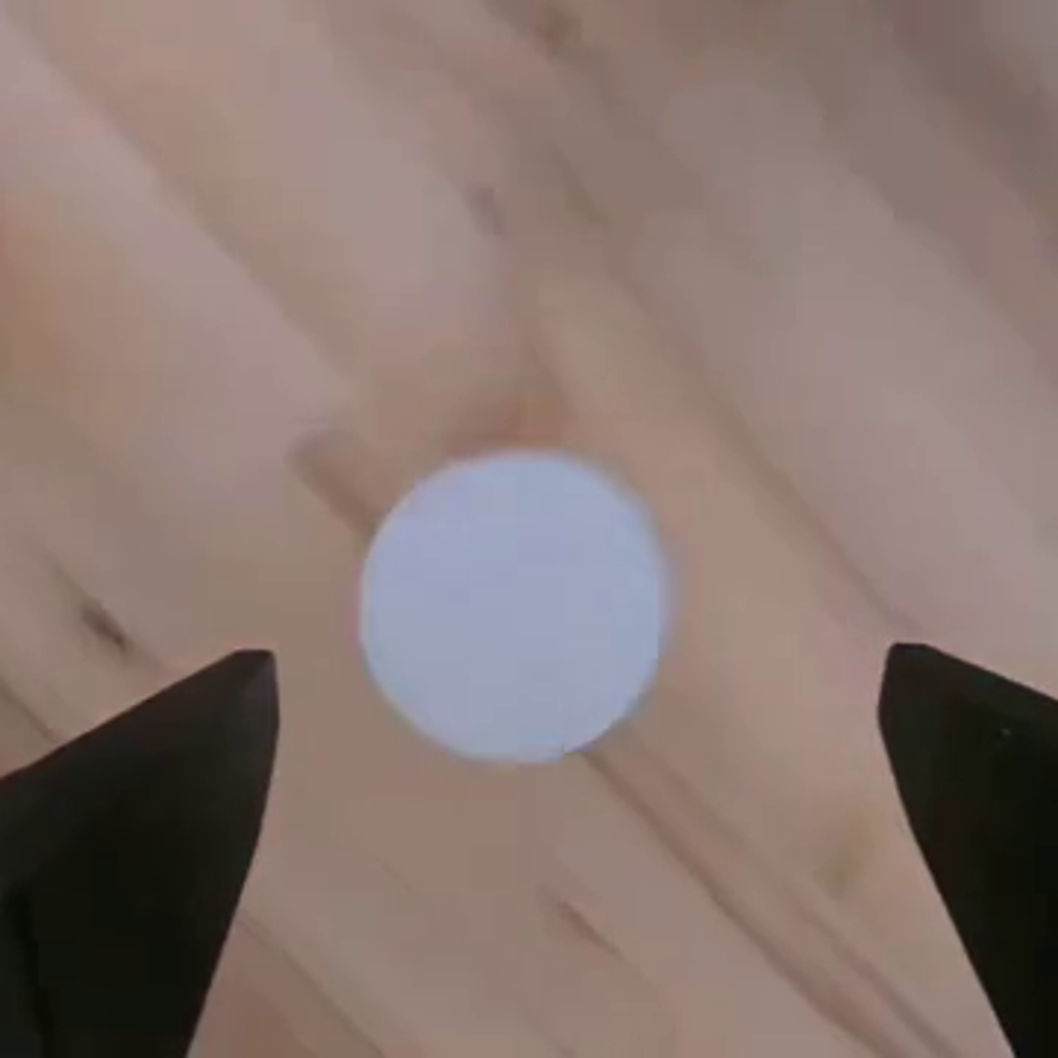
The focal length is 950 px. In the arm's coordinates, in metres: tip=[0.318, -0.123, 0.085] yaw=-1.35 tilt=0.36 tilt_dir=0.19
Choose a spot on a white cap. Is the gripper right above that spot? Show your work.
White cap: at (515, 601)
Going straight down, the gripper lands at: (547, 661)
Offset right in the image ≈ -0.005 m
Offset up in the image ≈ 0.008 m
Image right, in the arm's axes = (cos(yaw), sin(yaw)) = (cos(-1.35), sin(-1.35)) = (0.219, -0.976)
Image up, in the arm's axes = (-sin(yaw), cos(yaw)) = (0.976, 0.219)
Move = offset right × image right + offset up × image up = -0.005 × (0.219, -0.976) + 0.008 × (0.976, 0.219) = (0.007, 0.007) m
Target = tip + move = (0.318, -0.123) + (0.007, 0.007) = (0.325, -0.116) m
Distance to move = √(0.007² + 0.007²) = 0.010 m
Lined up (within 0.02 m)? 0.010 < 0.02, so yes
